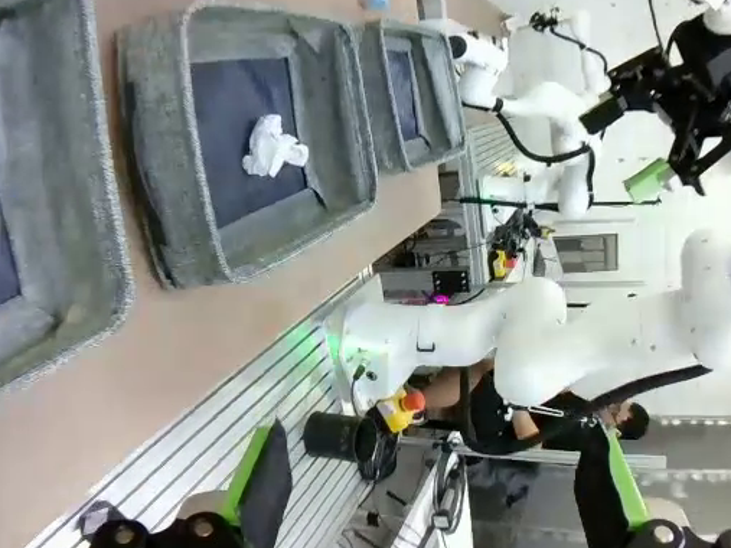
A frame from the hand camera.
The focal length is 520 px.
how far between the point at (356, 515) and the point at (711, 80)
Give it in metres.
Approximately 0.987 metres.
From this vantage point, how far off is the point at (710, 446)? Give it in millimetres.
Approximately 3387 millimetres.
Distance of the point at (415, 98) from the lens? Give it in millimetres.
Approximately 900 millimetres.
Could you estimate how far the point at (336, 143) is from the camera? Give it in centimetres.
Approximately 60.3 centimetres.
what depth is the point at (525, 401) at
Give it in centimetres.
Approximately 80.8 centimetres.
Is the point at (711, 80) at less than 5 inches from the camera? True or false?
False.
